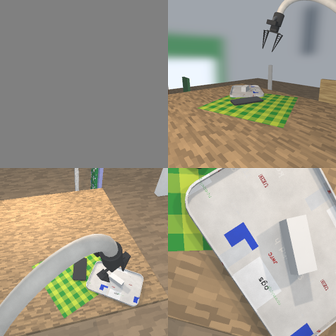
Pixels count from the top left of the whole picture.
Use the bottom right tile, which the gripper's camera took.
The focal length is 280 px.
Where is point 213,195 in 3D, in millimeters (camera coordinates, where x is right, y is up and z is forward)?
(-51, 75, 395)

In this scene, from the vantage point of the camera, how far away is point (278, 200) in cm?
41.7

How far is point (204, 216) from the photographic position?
391mm

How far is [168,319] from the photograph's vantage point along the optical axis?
44.52 inches

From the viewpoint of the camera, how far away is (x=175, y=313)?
38.0 centimetres

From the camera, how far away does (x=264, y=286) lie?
40.7cm

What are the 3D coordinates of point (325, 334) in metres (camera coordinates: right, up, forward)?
(0.118, -0.133, 0.432)

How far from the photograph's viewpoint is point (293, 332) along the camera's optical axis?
1.364ft

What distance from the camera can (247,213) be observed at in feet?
1.329

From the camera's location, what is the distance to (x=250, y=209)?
40.6cm

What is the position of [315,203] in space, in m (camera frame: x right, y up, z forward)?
(0.096, 0.073, 0.431)

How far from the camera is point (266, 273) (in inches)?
16.09
